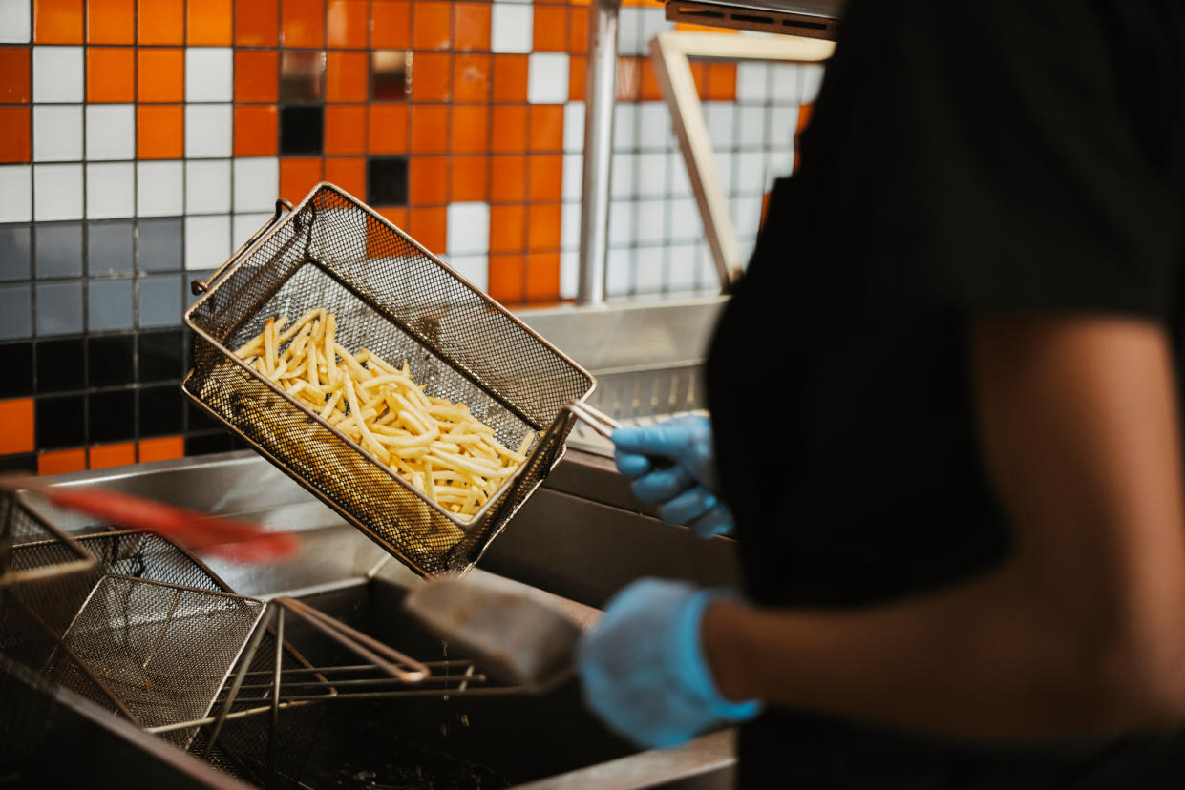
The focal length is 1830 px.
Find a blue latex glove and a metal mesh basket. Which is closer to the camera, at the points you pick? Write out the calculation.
Blue latex glove: pixel (655, 665), depth ≈ 98.2 cm
Metal mesh basket: pixel (392, 329), depth ≈ 165.4 cm
Compare the depths: 98.2 < 165.4
Closer: blue latex glove
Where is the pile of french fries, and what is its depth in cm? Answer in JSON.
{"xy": [387, 412], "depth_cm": 155.0}
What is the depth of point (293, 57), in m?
1.932
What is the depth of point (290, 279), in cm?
163.4
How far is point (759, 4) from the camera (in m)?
1.583
